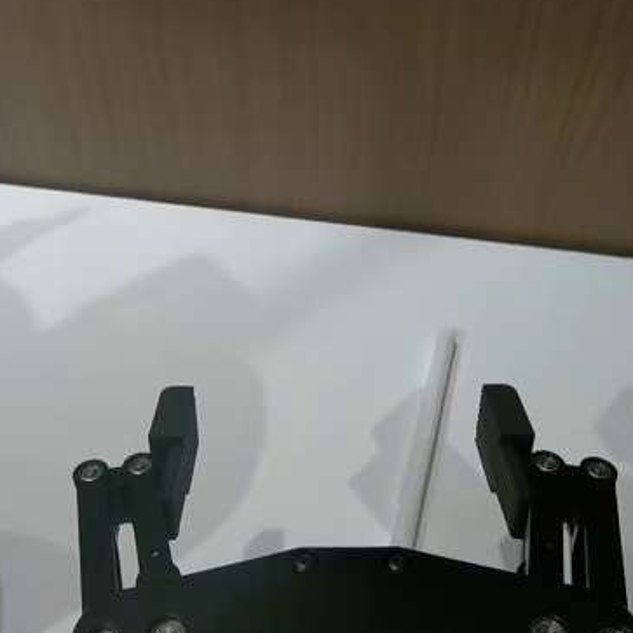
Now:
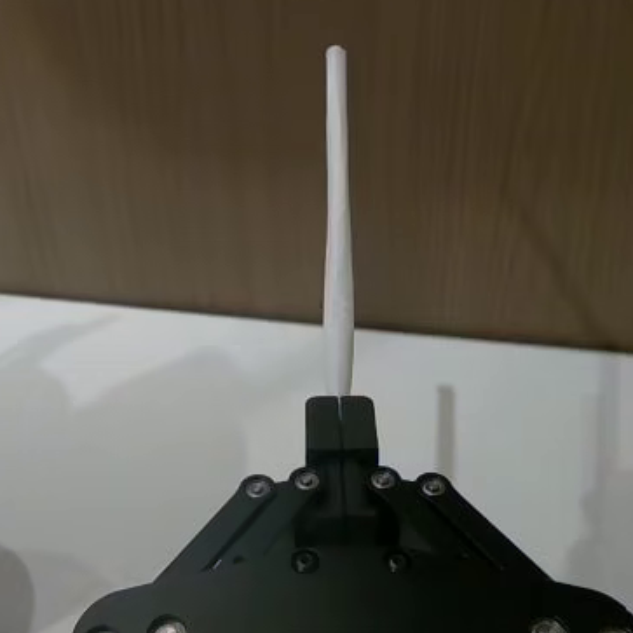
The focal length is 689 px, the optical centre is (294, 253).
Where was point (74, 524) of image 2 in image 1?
[48, 493]
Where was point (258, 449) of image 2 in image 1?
[273, 388]
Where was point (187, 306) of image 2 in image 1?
[173, 196]
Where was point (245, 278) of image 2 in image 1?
[245, 165]
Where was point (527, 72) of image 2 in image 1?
out of view
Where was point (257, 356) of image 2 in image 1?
[262, 264]
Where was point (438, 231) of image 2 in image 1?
[494, 114]
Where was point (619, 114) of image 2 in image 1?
out of view
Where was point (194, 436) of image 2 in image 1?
[192, 371]
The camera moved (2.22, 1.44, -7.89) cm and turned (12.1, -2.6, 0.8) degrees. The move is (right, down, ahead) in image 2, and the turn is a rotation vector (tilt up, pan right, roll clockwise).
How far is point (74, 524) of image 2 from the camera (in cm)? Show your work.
Same point in image 1: (48, 493)
Lens distortion: small
Corrected for the turn = (48, 493) rotated by (-12.1, 2.6, -0.8) degrees = (64, 670)
Disparity in y = 670 − 524 = 146 px
Pixels from centre = 670 − 253 = 417 px
Depth = (focal length × move down − pixels from centre × move ahead) ÷ disparity = (689 × 1.44 − 417 × (-7.89)) ÷ 146 = (992.16 − (-3290.13)) ÷ 146 = 4282.29 ÷ 146 = 29.3 cm
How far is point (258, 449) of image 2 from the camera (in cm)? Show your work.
Same point in image 1: (273, 388)
Lens distortion: small
Corrected for the turn = (273, 388) rotated by (-12.1, 2.6, -0.8) degrees = (307, 548)
Disparity in y = 548 − 449 = 99 px
Pixels from centre = 548 − 253 = 295 px
Depth = (focal length × move down − pixels from centre × move ahead) ÷ disparity = (689 × 1.44 − 295 × (-7.89)) ÷ 99 = (992.16 − (-2327.55)) ÷ 99 = 3319.71 ÷ 99 = 33.5 cm
